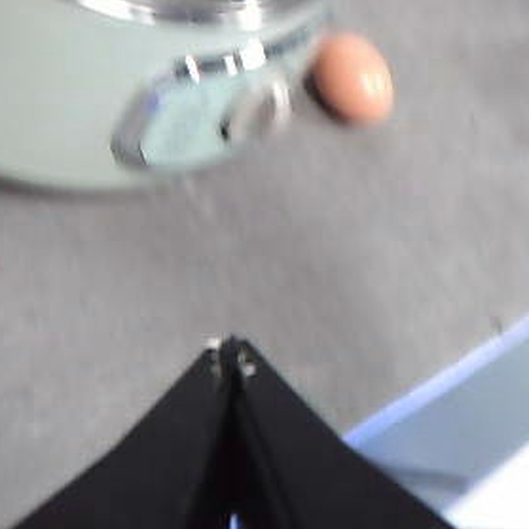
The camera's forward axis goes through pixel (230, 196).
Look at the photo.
<question>What are the camera-frame x, y, z coordinates of the egg, in millimetres? The axes are x right, y down, z forward.</question>
<answer>[74, -69, 514]</answer>
